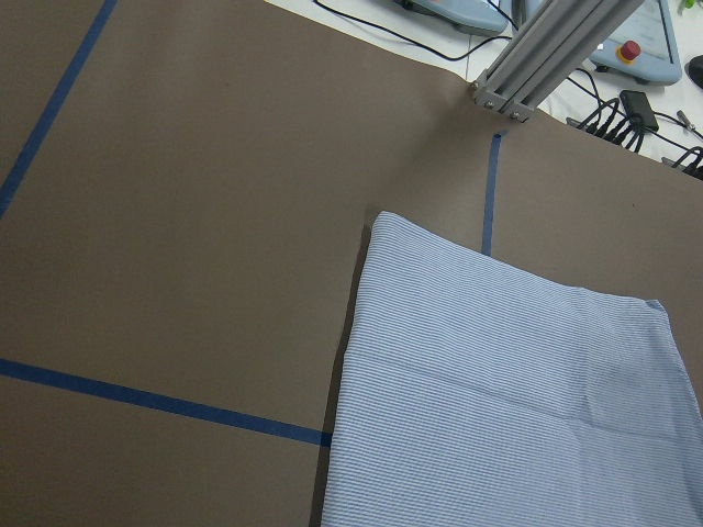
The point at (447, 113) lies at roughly 21.3 in from the camera.
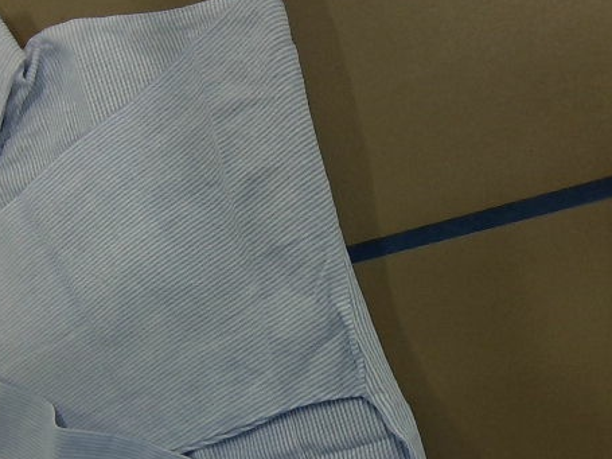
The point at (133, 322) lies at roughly 14.3 in from the camera.
